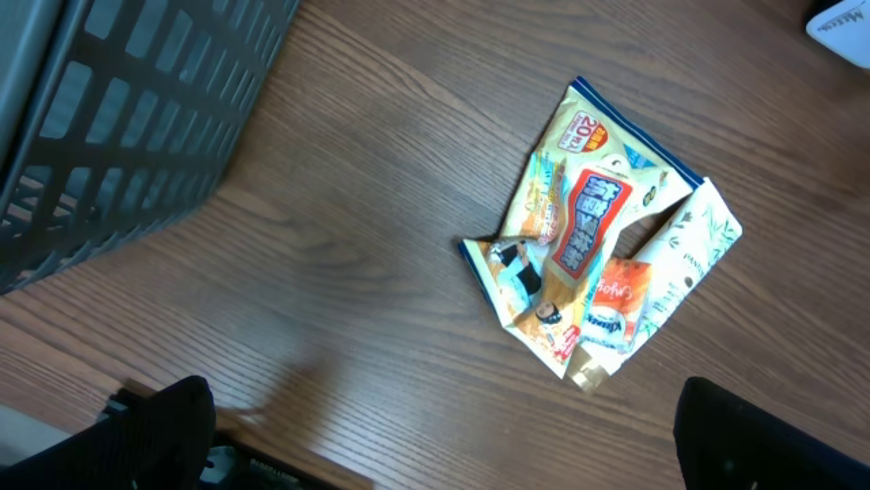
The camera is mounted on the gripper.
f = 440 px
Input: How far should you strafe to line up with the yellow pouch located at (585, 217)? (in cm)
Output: 11.6 right
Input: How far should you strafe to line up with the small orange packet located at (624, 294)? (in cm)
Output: 15.3 right
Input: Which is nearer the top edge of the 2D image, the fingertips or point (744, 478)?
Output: the fingertips
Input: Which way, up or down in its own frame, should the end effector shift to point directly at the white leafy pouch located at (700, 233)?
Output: down
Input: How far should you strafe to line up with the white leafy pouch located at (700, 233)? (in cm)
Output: 22.9 right
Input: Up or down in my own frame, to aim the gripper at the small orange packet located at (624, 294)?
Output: down
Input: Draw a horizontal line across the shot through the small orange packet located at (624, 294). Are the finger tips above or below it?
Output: below
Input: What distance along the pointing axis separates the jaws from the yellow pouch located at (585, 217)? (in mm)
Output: 250
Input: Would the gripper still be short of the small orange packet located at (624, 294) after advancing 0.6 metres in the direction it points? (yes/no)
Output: no
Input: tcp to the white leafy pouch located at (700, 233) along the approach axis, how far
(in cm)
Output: 27.7
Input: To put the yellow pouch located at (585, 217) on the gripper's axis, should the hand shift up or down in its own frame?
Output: down
